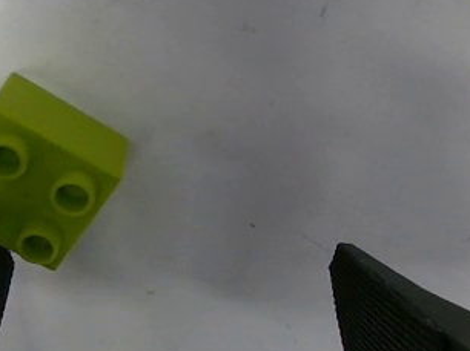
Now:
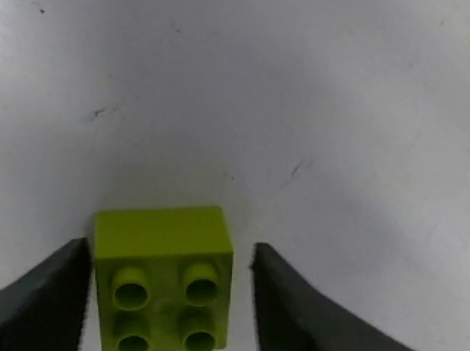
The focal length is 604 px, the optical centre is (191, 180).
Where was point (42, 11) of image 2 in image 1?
out of view
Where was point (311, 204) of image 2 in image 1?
[349, 47]
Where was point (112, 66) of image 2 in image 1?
out of view
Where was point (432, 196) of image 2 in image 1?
out of view
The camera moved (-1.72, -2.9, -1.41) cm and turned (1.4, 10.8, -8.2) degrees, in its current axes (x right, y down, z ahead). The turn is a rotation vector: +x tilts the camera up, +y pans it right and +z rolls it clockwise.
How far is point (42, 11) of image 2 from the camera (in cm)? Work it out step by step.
Match in image 1: out of view, so can't triangulate
Estimated depth ≈ 12.3 cm
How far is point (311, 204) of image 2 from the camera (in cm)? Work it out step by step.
Match in image 1: (349, 47)
Lens distortion: small
Corrected for the turn = (349, 47) rotated by (-1.4, -10.8, 8.2) degrees = (247, 81)
Shift in y = 81 - 204 = -123 px
Pixels from centre = 81 - 180 = -99 px
Depth = (focal length * move down - pixels from centre * move ahead) / shift = (604 * (-2.9) - (-99) * (-1.41)) / (-123) = (-1751.6 - 139.59) / (-123) = -1891.19 / (-123) = 15.4 cm
